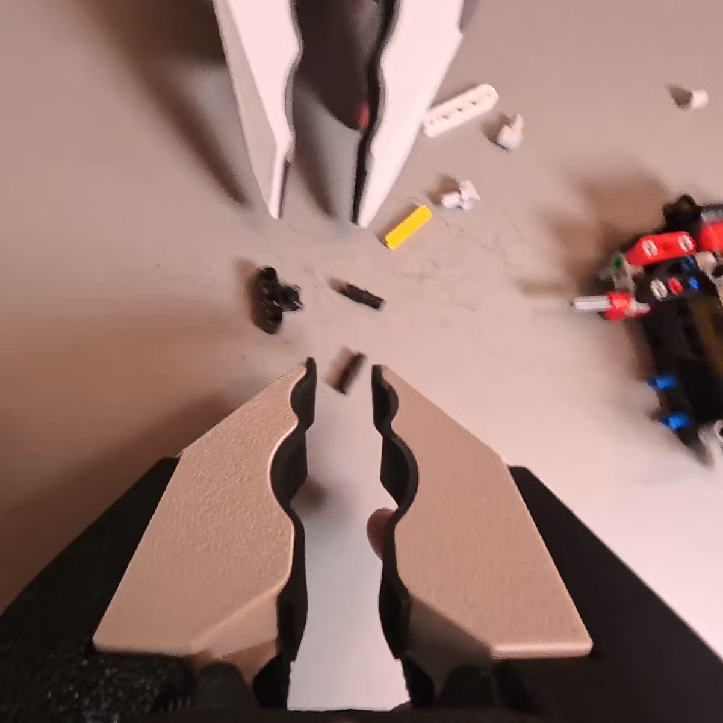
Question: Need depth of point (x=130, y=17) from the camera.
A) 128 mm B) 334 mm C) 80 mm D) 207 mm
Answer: D)

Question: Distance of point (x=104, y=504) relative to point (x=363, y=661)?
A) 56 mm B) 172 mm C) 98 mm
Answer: C)

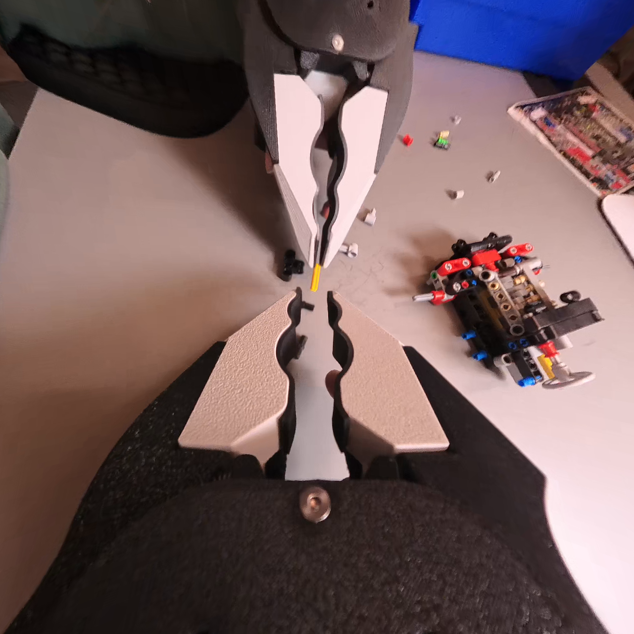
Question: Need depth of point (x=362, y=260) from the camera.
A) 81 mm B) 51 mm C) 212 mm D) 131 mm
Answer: C)

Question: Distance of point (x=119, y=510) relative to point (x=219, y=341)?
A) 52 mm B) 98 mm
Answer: A)

